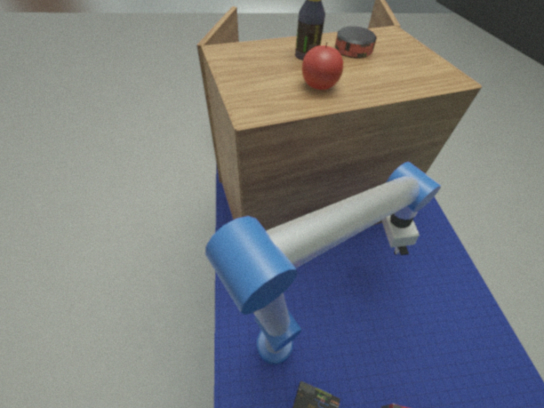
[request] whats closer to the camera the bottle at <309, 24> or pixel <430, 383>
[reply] the bottle at <309, 24>
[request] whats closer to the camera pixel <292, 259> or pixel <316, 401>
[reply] pixel <292, 259>
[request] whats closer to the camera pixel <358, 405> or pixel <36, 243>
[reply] pixel <358, 405>
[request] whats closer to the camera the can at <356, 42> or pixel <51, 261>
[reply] the can at <356, 42>
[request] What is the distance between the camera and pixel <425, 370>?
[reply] ~654mm
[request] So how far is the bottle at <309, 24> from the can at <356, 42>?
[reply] ~110mm
